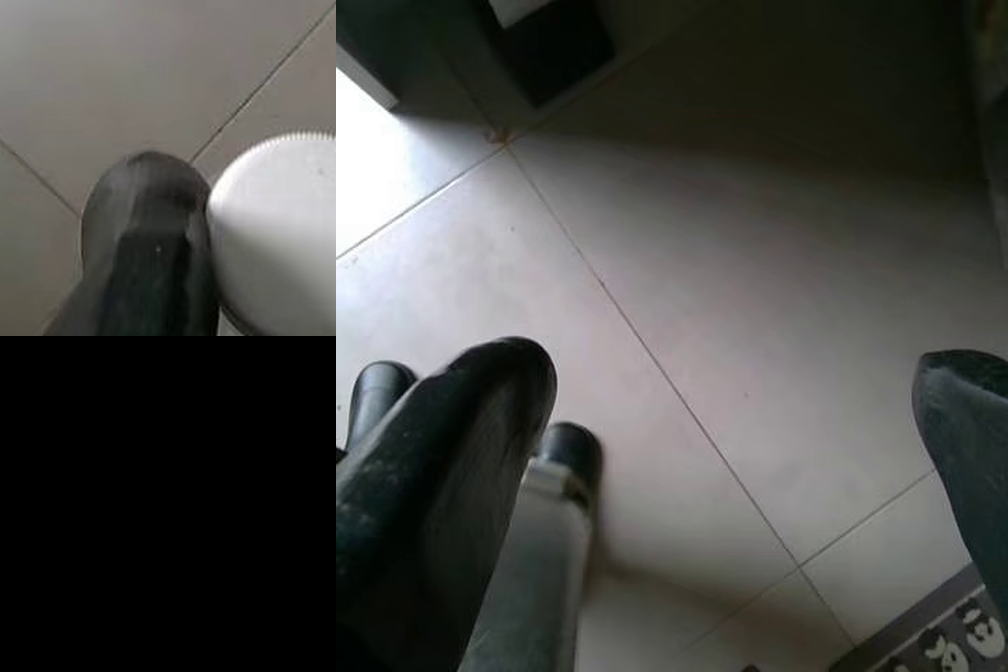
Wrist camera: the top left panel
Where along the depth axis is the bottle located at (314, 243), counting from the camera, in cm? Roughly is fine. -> 8 centimetres
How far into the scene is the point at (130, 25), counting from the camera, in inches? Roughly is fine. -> 26 inches
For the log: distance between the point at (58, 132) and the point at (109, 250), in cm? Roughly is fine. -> 63 centimetres
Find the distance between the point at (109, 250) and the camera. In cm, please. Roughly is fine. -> 7 centimetres
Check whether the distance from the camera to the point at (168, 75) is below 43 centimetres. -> no
